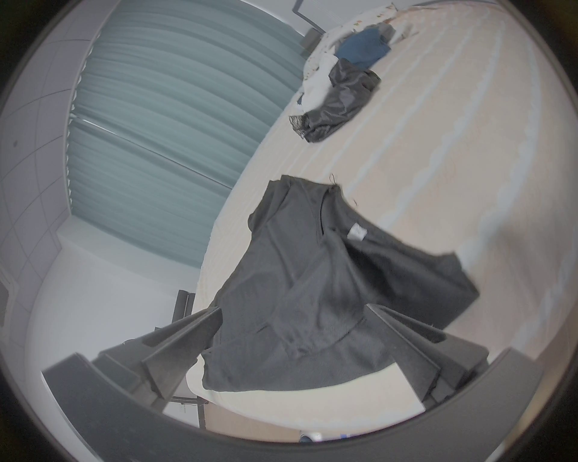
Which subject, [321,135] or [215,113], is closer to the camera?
[321,135]

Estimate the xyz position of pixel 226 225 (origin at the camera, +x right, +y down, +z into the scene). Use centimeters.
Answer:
(-37.3, -3.3, 89.4)

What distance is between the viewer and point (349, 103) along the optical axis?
0.232 meters

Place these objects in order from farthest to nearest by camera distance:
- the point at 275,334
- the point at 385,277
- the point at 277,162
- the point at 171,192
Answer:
the point at 171,192, the point at 277,162, the point at 275,334, the point at 385,277

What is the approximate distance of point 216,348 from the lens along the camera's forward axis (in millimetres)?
346

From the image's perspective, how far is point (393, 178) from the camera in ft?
0.481

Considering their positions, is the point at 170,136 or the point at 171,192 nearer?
the point at 170,136

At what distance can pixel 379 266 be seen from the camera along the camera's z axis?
0.124 m

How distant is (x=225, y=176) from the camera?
1564 mm

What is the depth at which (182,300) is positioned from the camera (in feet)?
6.192

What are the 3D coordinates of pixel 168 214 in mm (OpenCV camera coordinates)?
(-1538, -200, 1682)

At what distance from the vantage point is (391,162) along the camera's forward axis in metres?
0.154

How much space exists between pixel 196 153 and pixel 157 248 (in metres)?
1.575

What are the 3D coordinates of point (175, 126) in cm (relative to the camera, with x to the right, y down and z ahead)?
(-110.2, -100.5, 112.7)

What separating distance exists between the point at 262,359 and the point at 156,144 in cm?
195.9

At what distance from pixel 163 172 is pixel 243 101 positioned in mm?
1128

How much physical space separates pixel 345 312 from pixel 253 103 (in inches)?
65.90

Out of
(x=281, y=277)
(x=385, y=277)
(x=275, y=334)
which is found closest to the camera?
(x=385, y=277)

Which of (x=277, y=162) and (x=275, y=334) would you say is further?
(x=277, y=162)

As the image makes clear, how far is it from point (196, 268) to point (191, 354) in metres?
2.787

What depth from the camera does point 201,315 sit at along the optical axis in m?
0.074

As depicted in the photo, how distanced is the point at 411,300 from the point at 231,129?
1696mm

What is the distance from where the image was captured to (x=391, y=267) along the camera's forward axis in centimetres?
11.4
